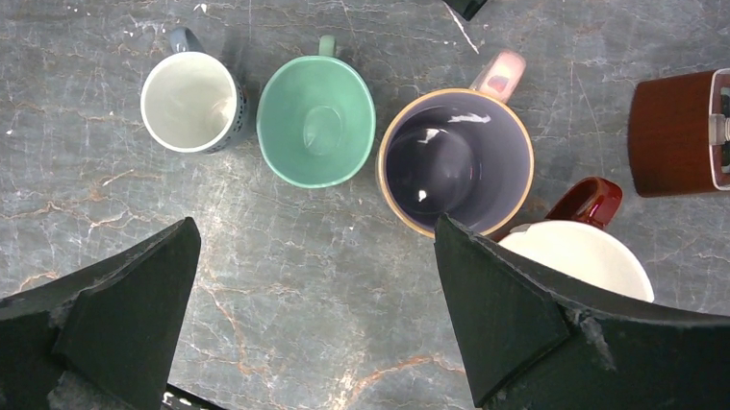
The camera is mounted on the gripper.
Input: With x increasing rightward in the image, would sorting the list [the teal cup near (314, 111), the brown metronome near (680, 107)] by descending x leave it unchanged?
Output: no
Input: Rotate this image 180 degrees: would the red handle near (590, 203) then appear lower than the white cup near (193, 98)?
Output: no
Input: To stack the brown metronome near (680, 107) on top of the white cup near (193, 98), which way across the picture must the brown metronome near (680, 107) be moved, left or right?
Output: left
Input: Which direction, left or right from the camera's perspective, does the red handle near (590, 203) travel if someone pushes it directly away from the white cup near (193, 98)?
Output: right
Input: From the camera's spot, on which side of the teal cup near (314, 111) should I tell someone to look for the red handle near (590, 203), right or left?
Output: right
